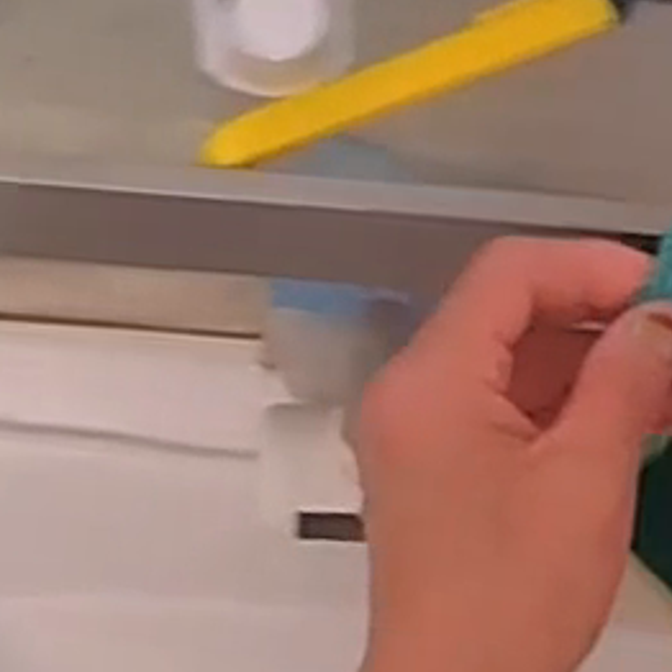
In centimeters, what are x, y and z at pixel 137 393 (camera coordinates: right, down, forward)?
(-9.4, 2.7, 71.7)

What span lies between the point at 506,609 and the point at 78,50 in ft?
0.723

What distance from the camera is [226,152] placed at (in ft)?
1.364

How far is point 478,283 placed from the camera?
0.369 meters

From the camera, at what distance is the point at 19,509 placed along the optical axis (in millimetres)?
707

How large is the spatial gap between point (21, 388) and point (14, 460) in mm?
34

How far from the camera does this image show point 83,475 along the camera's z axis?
0.712 metres

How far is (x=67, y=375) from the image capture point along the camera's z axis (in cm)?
71.9

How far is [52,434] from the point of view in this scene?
2.349 feet

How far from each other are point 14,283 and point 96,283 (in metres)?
0.039

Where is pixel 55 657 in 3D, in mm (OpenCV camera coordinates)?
(-126, 145, 687)

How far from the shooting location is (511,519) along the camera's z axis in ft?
1.141

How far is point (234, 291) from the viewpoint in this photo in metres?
0.693

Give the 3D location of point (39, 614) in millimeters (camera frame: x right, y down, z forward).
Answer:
(-135, 126, 693)

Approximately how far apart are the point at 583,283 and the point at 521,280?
2.3cm

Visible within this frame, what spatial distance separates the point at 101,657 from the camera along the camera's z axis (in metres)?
0.687
